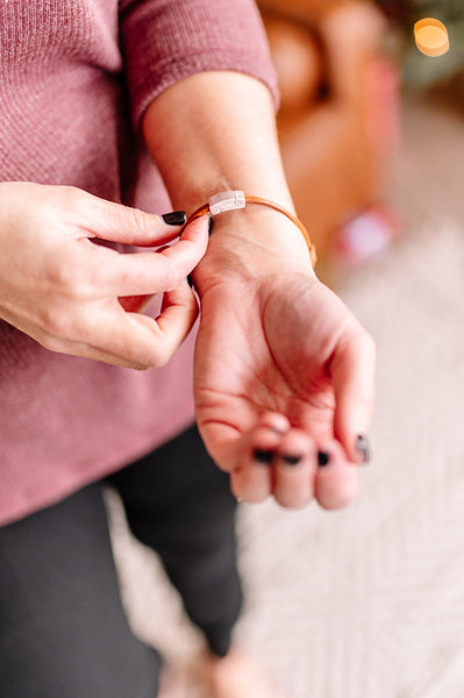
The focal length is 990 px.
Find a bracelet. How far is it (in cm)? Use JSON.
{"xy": [241, 203], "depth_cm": 54.3}
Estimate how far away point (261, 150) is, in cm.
55.6
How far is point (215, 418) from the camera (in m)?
0.502
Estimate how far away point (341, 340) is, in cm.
48.7
